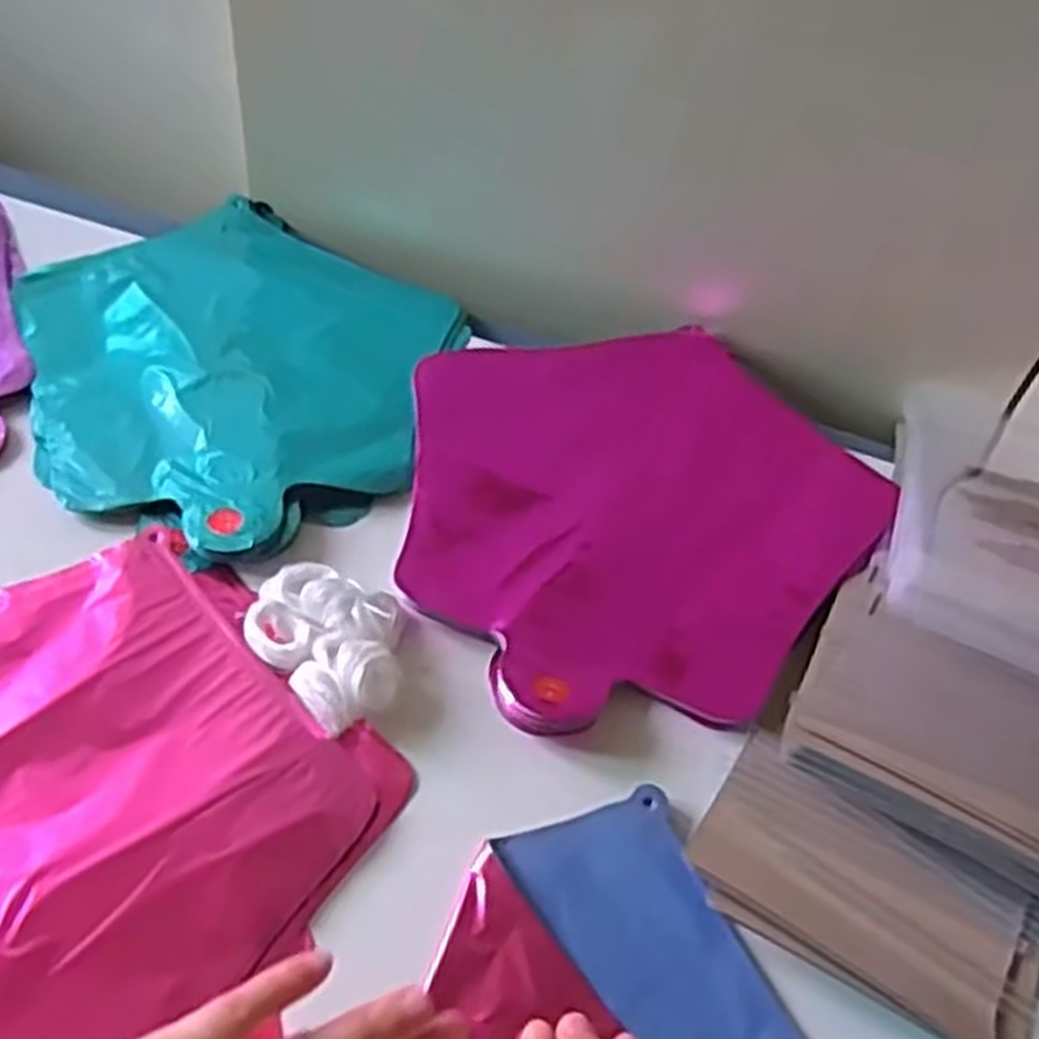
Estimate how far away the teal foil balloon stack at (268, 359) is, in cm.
55.1
